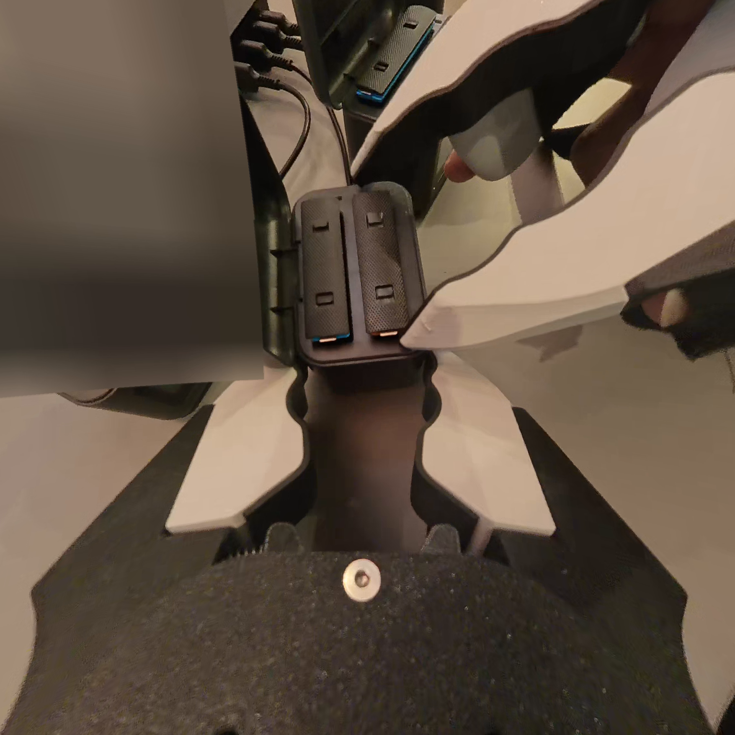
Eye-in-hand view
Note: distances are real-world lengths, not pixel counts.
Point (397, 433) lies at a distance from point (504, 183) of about 157 mm.
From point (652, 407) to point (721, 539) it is 54 mm.
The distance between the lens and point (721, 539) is 123 mm.
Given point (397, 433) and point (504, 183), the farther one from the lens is point (504, 183).
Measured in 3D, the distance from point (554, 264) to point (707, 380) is 138 mm.
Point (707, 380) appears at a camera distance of 141 mm.
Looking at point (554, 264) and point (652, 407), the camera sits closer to point (554, 264).
